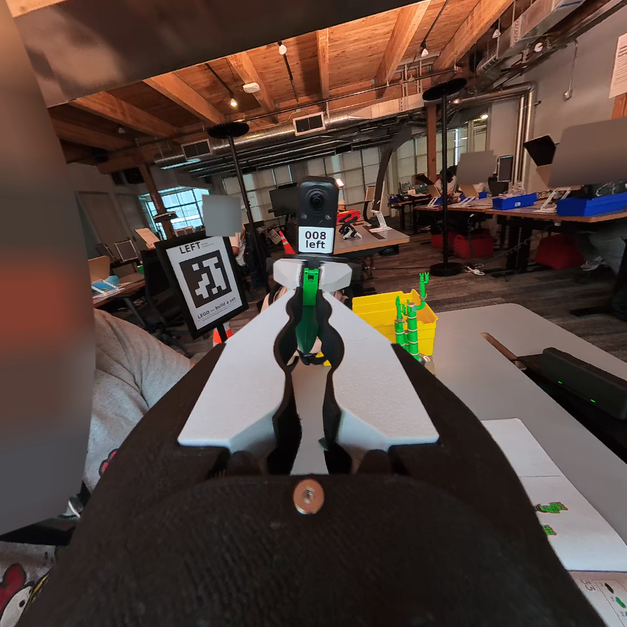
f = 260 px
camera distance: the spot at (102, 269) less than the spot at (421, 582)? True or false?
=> False
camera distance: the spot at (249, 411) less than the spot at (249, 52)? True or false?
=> True
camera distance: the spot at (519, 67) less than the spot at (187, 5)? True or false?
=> False
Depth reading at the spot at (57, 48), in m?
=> 2.32 metres
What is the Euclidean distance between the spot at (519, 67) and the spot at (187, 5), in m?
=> 6.03 metres
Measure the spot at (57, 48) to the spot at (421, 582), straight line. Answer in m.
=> 4.00 metres
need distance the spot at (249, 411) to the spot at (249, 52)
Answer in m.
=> 5.79 metres
